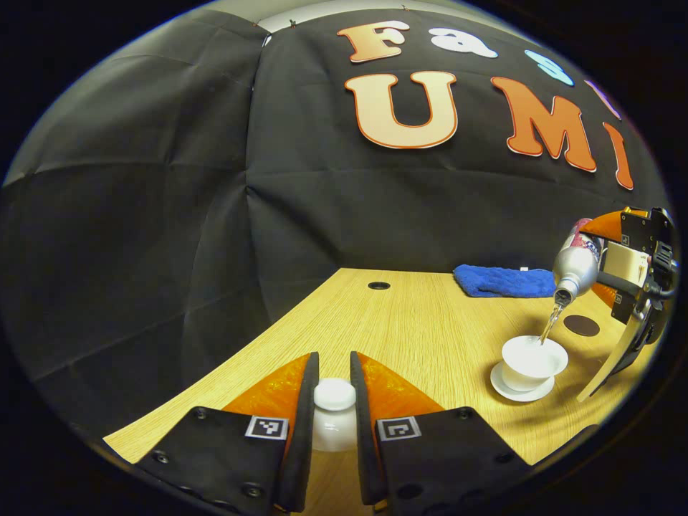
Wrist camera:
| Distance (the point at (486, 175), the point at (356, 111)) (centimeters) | 42 |
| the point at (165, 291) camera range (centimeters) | 37 |
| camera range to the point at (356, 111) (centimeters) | 54 |
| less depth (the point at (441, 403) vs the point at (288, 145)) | point at (441, 403) |
